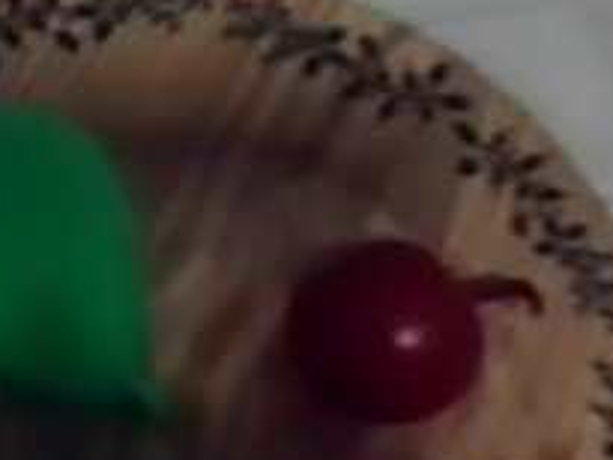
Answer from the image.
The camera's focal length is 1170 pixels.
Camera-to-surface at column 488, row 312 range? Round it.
About 33 cm.
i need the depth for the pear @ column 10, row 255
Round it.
About 25 cm.
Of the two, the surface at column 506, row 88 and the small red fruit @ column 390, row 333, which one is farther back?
The surface at column 506, row 88.
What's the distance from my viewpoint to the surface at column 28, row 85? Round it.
About 31 cm.
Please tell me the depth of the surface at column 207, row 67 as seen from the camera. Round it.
About 32 cm.
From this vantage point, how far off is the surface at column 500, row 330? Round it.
About 33 cm.
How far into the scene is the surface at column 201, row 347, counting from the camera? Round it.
About 31 cm.
